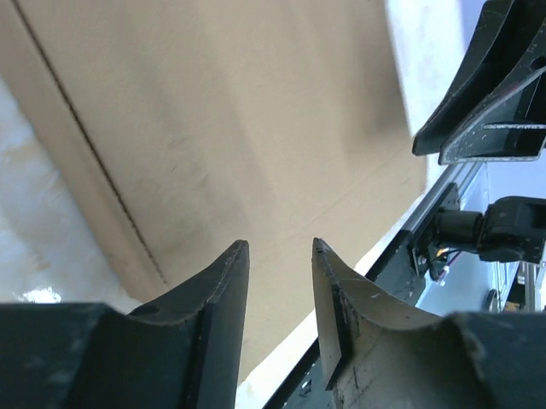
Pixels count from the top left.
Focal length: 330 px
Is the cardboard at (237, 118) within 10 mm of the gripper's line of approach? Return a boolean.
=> False
